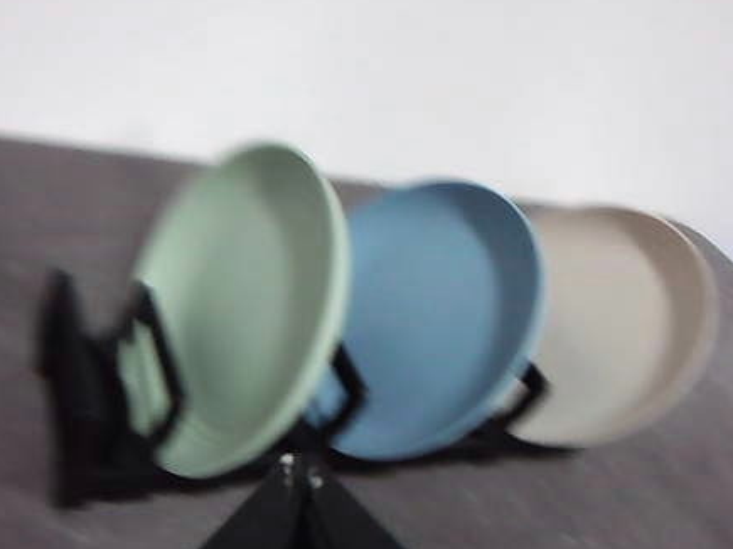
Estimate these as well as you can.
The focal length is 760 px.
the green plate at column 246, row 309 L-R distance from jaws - 1.3 in to the left
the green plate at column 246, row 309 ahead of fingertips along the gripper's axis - 12.4 in
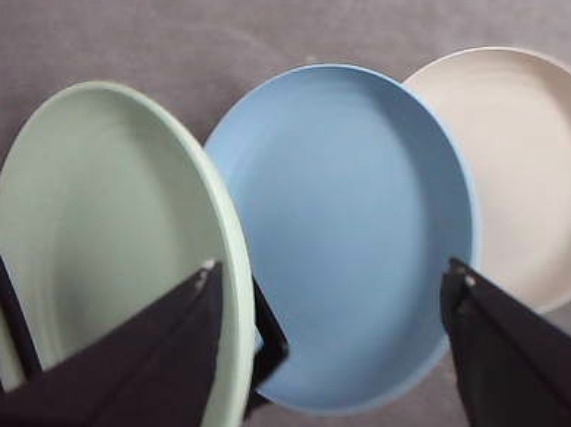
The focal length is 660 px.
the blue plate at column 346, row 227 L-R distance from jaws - 0.3 in to the right
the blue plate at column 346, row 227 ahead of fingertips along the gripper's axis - 9.5 in
